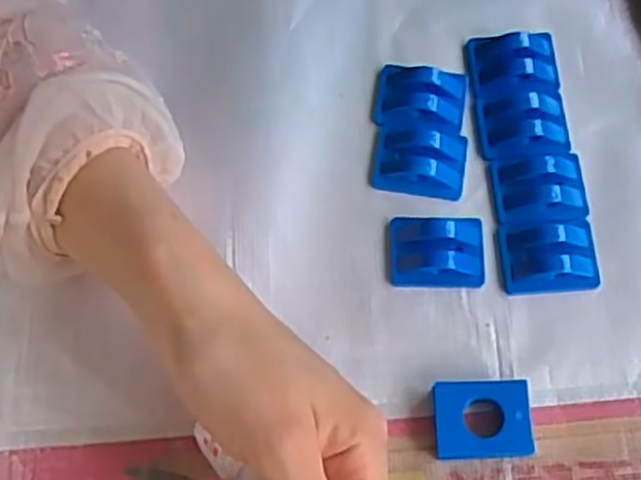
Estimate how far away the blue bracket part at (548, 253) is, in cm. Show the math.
Opposite edges: (498, 258), (596, 258)
Actual span: about 4.6 cm
Apparent span = 596 - 498 = 98 px
Focal length: about 780 px
Distance from the camera = focal length * actual span / apparent span = 780 * 4.6 / 98 = 36.6 cm
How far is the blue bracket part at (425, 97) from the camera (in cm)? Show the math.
Opposite edges: (372, 99), (466, 98)
Actual span: about 4.7 cm
Apparent span = sqrt((466 - 372)^2 + (99 - 98)^2) = 94 px
Distance from the camera = focal length * actual span / apparent span = 780 * 4.7 / 94 = 39.0 cm
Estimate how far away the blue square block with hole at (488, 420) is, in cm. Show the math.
Opposite edges: (432, 418), (531, 418)
Actual span: about 4.3 cm
Apparent span = 531 - 432 = 99 px
Distance from the camera = focal length * actual span / apparent span = 780 * 4.3 / 99 = 33.9 cm
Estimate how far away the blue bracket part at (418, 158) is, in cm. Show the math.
Opposite edges: (371, 162), (466, 162)
Actual span: about 4.6 cm
Apparent span = 466 - 371 = 95 px
Distance from the camera = focal length * actual span / apparent span = 780 * 4.6 / 95 = 37.8 cm
